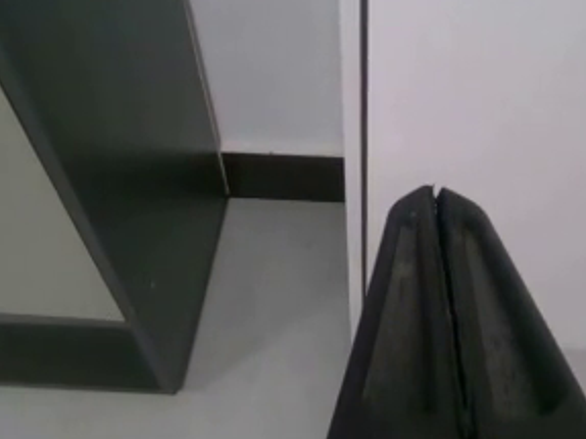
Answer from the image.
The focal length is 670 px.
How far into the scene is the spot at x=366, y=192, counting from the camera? 14 in
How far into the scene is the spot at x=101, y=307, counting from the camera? 19 in
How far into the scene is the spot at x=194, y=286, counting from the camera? 25 in
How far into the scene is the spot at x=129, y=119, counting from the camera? 19 in
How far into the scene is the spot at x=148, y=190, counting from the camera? 20 in
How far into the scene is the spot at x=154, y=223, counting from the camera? 21 in
